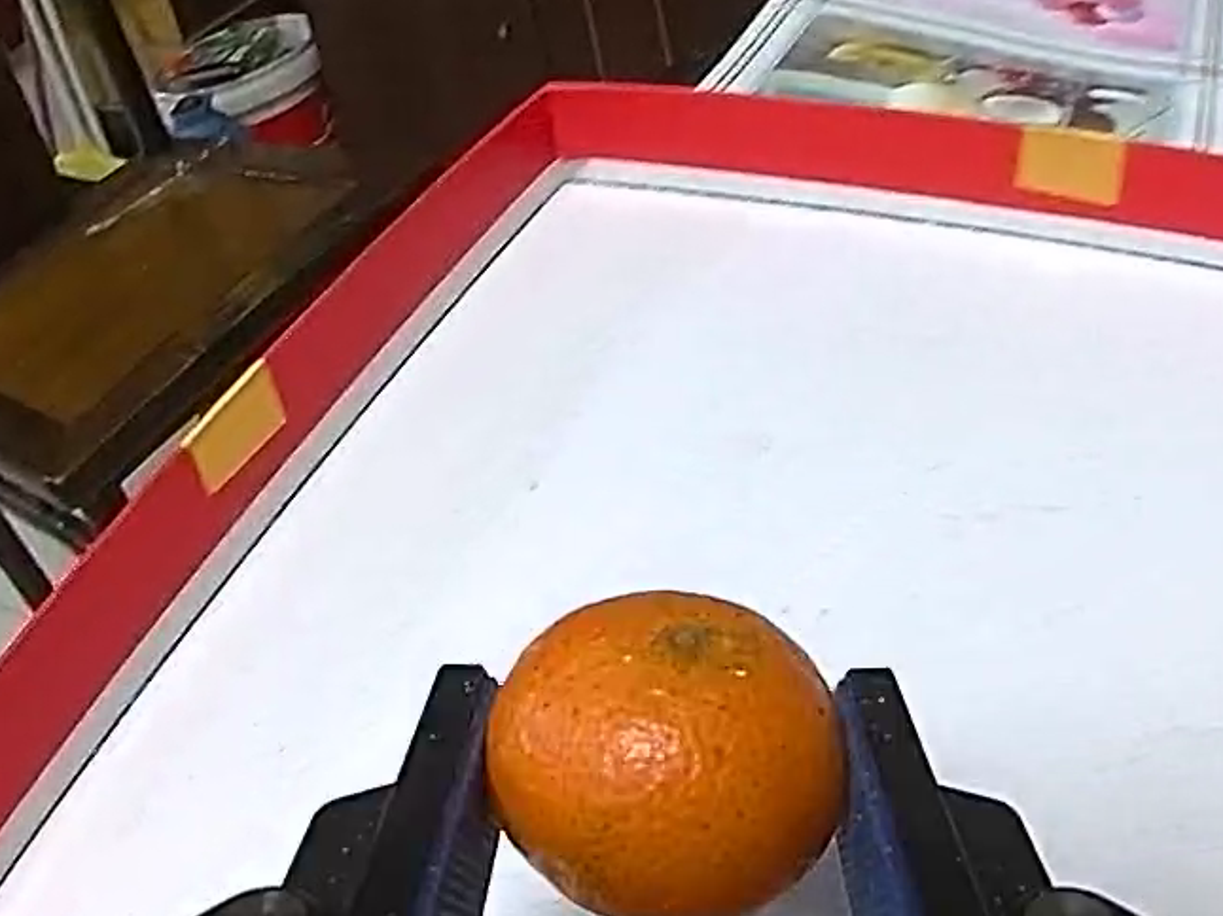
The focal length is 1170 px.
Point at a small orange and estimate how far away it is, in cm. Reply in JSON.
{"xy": [663, 740], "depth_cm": 9.7}
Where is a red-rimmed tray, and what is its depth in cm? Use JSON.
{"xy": [822, 356], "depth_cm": 24.1}
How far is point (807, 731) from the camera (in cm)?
10.4
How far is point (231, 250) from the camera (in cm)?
90.6
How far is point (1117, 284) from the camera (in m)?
0.248
